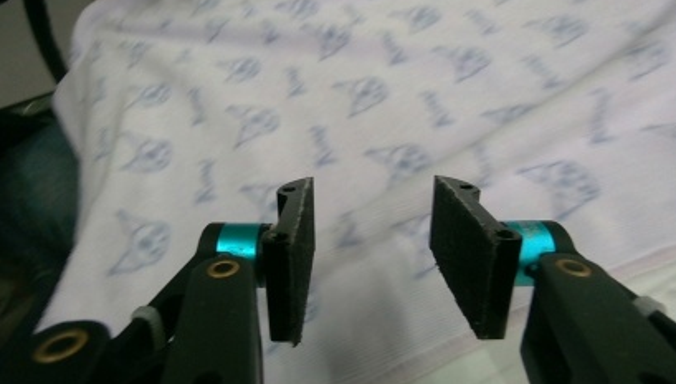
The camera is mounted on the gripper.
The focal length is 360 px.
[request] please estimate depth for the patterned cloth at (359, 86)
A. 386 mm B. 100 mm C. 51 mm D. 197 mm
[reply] D
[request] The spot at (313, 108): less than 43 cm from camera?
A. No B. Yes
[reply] B
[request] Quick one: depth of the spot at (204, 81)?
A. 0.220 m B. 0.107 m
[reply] A
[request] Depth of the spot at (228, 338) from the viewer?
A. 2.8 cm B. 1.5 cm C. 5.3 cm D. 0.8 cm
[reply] C
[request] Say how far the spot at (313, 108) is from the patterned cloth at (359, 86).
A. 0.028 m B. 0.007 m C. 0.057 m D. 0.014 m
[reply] A
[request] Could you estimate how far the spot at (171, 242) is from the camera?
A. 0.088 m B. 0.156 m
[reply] B
